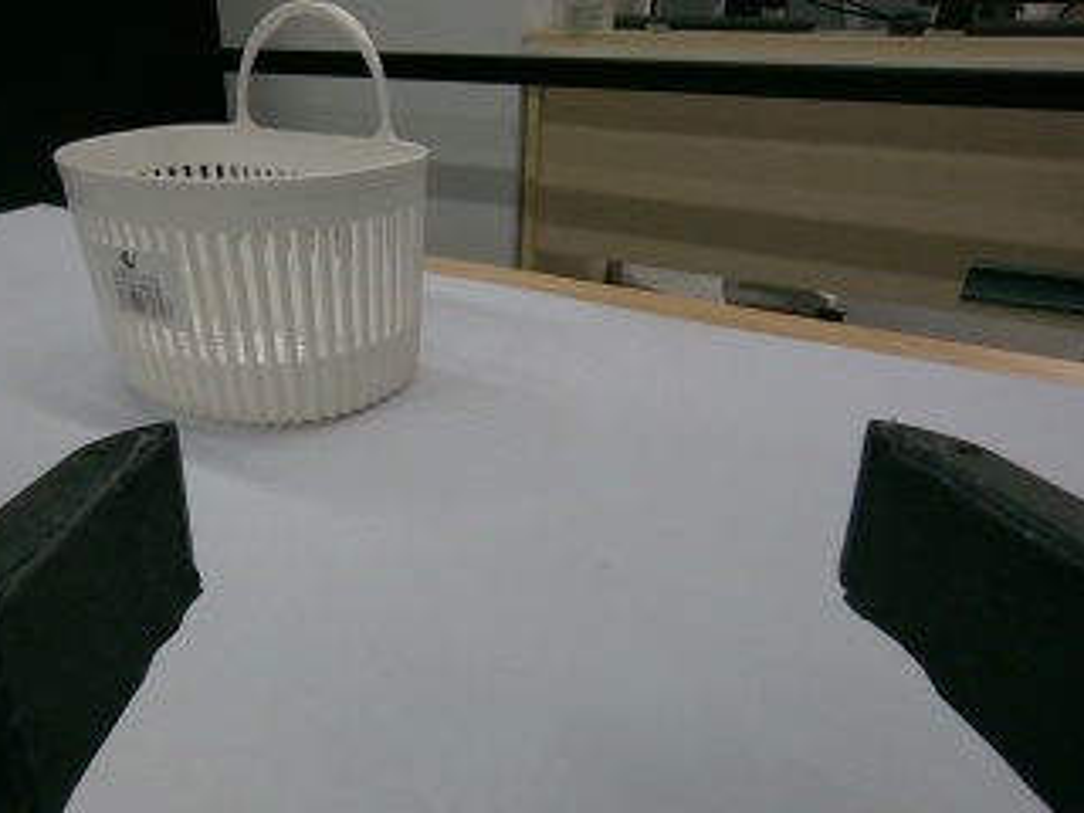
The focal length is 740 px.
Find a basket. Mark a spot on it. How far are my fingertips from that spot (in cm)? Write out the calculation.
Where the fingertips would meet: at (510, 449), depth ≈ 11.2 cm
Basket: at (252, 225), depth ≈ 25.6 cm
Forward = object depth - fingertip depth = 25.6 - 11.2 = 14.4 cm
Right of the fingertips ≈ -7.8 cm
Down from the fingertips ≈ -6.9 cm
Distance = √(forward² + right² + down²) = √(14.4² + (-7.8)² + (-6.9)²) = 17.8 cm
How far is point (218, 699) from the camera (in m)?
0.18
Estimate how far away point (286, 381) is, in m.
0.29
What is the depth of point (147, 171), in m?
0.35
